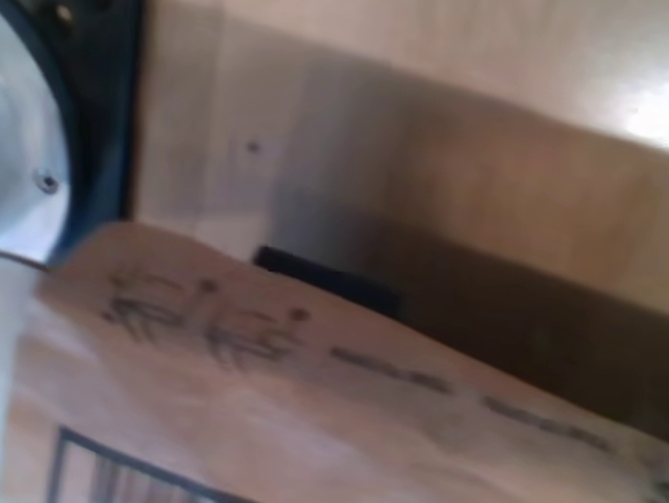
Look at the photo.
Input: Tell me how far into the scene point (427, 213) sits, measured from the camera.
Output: About 10.7 inches
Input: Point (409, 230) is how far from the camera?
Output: About 10.9 inches
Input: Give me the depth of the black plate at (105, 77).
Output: About 11.1 inches
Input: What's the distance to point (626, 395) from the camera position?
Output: About 11.0 inches
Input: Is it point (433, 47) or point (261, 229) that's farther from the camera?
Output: Point (261, 229)
